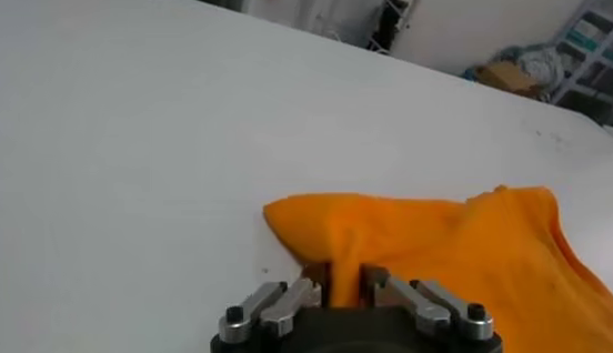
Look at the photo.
When point (407,38) and point (601,266) are compared by distance to the camera, the closer is point (601,266).
From the viewpoint of this photo, point (54,322) is 6.5 inches away.
The Euclidean distance from point (601,266) to point (54,322) measures 18.4 inches.
From the viewpoint, point (462,102) is farther than point (148,211) by approximately 14.1 inches.
The estimated depth of point (604,7) from the camera is 85.6 inches.
